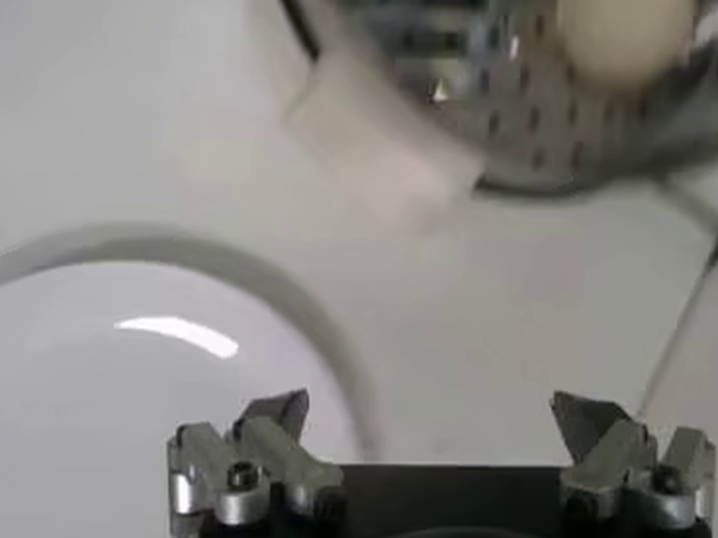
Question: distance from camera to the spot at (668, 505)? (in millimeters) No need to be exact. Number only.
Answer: 141

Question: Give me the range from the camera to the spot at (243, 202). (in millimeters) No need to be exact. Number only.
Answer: 456

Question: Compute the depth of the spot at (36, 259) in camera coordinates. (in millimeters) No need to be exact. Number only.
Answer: 427

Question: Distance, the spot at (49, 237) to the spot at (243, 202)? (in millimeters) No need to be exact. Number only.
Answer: 125

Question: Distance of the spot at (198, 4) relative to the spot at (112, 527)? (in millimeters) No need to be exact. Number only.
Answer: 357

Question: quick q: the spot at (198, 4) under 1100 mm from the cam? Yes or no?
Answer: yes

